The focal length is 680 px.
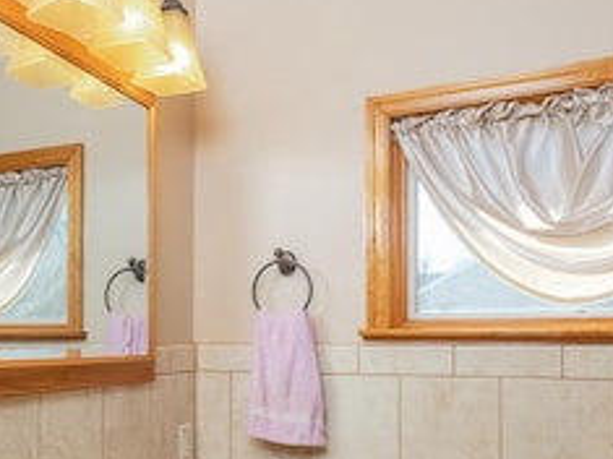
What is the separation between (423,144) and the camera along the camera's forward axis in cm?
190

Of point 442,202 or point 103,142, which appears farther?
point 442,202

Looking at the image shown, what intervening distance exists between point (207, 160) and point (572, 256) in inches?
37.2

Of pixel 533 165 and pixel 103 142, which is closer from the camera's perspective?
pixel 103 142

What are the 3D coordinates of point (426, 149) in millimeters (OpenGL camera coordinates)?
(267, 180, -1900)

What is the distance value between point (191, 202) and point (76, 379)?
79cm

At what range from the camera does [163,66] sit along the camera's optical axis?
1520 mm

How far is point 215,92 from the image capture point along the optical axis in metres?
2.04

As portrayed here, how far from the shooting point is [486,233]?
1853mm

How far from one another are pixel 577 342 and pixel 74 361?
1.13 meters

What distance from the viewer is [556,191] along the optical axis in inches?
72.2

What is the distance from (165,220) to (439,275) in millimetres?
724

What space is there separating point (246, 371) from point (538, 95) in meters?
0.96

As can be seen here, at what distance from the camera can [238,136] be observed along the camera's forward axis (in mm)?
2003

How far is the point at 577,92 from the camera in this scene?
1.84 m

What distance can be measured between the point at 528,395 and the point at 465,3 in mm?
947

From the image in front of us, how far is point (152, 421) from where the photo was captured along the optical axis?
5.40 ft

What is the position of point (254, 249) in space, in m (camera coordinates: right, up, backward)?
(-0.16, -0.06, -1.94)

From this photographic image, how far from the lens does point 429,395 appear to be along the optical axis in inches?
69.9

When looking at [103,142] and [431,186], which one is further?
[431,186]

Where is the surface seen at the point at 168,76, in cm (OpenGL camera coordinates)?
(-32, 33, -156)
